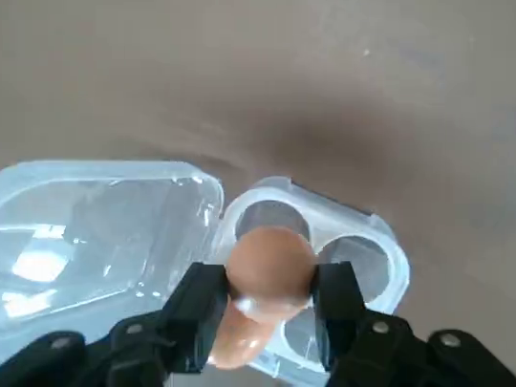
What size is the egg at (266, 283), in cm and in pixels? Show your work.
Physical size ≈ 3.3 cm
Opposite edges: (259, 320), (279, 227)
Apparent size = √((279 - 259)² + (320 - 227)²) = 95 px
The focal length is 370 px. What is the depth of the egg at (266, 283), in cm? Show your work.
Depth = focal length · physical size / apparent size = 370 · 3.3 / 95 = 12.9 cm
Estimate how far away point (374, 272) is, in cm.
22.2
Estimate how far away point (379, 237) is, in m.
0.192
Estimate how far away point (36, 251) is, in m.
0.148
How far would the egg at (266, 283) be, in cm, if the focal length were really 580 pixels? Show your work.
Depth = focal length · physical size / apparent size = 580 · 3.3 / 95 = 20.1 cm
